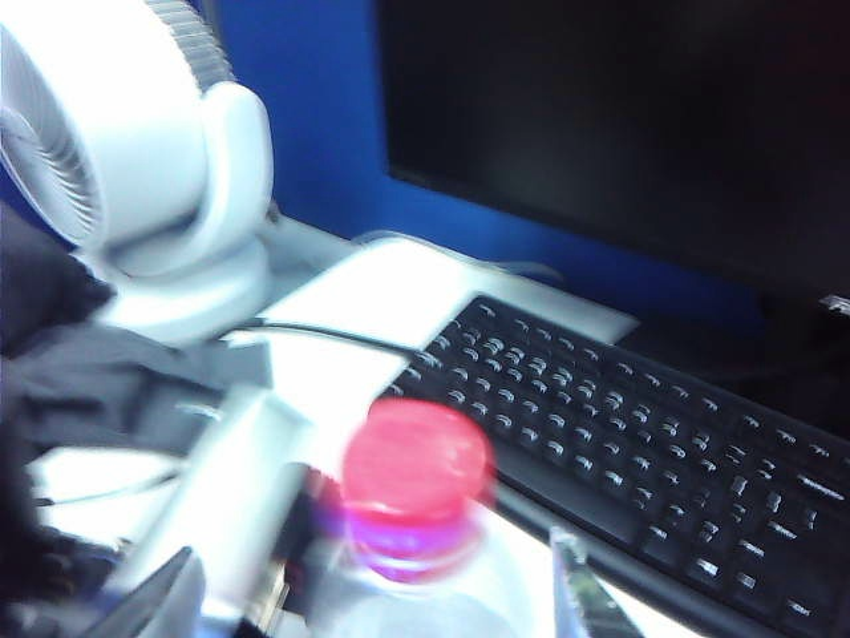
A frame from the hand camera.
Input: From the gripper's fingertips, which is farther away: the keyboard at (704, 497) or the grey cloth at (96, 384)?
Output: The grey cloth.
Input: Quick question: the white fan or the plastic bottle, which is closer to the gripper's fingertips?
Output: The plastic bottle.
